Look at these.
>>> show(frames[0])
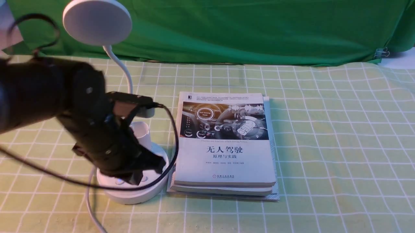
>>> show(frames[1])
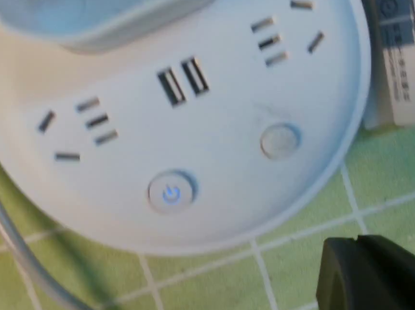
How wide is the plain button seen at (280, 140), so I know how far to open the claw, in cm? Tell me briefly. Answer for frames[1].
Edge to edge, the plain button seen at (280, 140) spans 1.5 cm.

